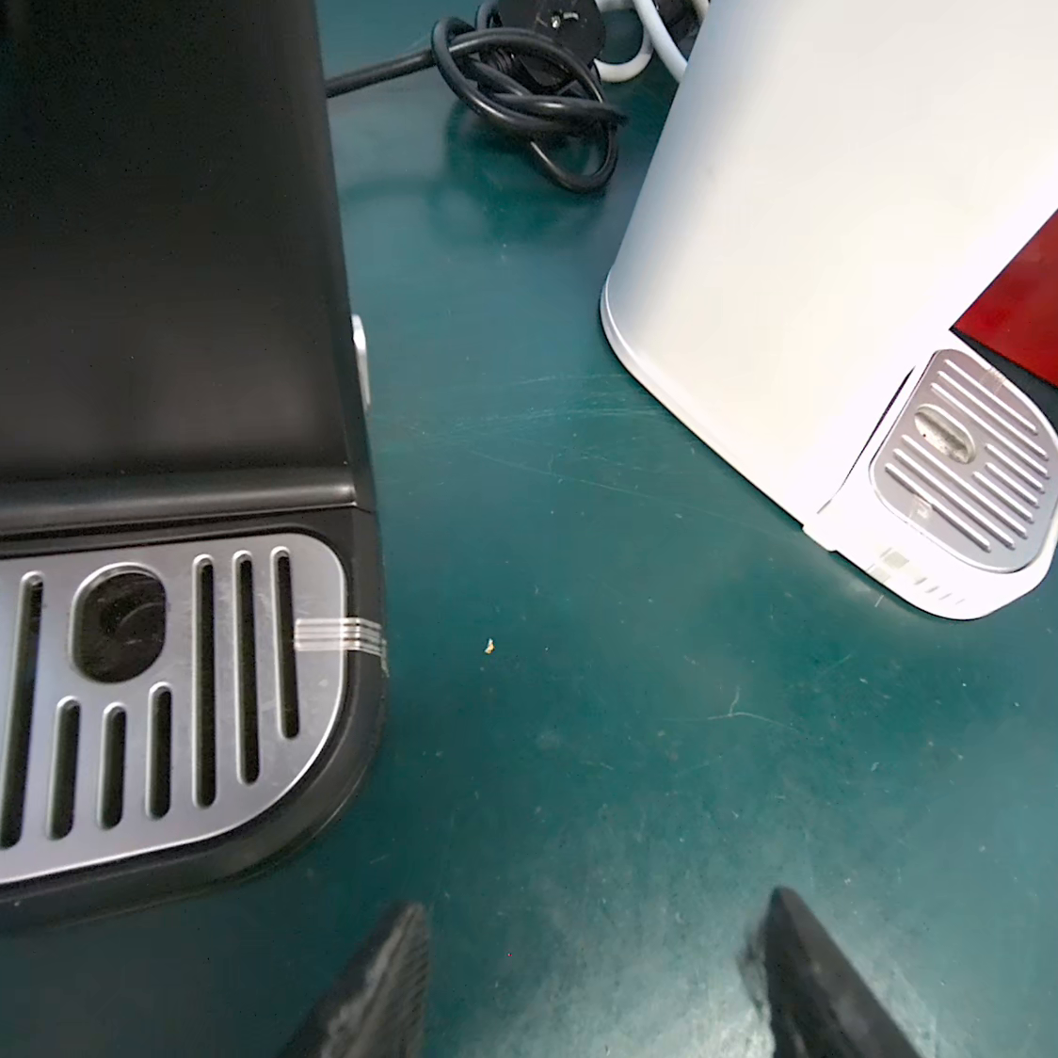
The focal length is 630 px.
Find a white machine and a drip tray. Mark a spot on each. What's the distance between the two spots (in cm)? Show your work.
White machine: pixel (913, 88), depth ~ 13.6 cm
Drip tray: pixel (109, 716), depth ~ 14.4 cm
Difference in the image plane ~ 22.1 cm
Depth difference = 14.4 - 13.6 = 0.8 cm
Distance = sqrt(difference in the image plane**2 + depth difference**2) = sqrt(22.1**2 + 0.8**2) = 22.1 cm
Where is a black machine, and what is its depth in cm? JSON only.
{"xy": [34, 340], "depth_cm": 12.3}
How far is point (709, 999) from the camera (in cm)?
16.3
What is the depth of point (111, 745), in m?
0.143
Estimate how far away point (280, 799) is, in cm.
14.4
